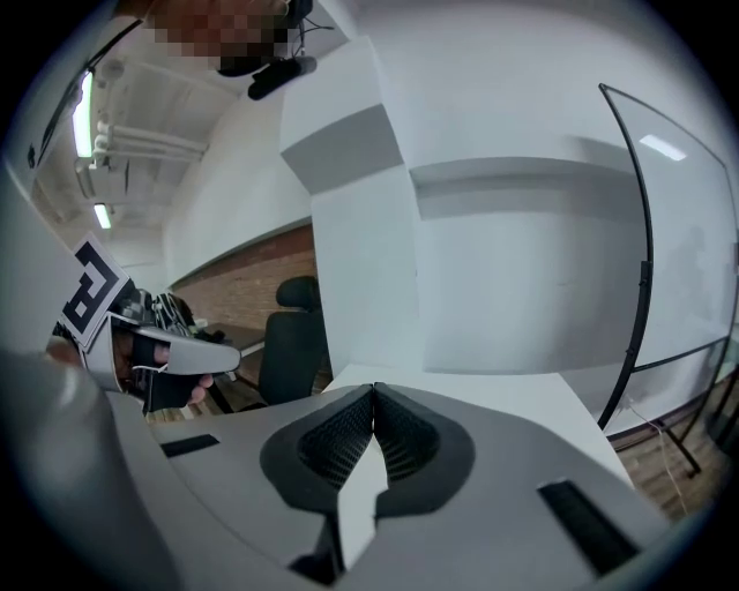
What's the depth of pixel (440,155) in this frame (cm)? Close to 44.9 cm.
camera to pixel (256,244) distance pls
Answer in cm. 110.6 cm from the camera.
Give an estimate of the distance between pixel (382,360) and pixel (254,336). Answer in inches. I get 40.7 in.
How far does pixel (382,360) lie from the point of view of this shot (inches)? Estimated at 24.4 in.
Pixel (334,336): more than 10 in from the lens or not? Yes.
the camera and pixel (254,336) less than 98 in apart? Yes.
